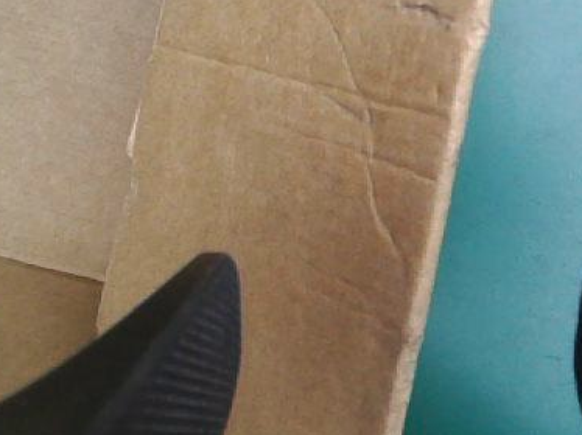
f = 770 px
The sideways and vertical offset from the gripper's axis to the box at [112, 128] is 104mm to the left and 31mm down.
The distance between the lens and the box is 275mm.
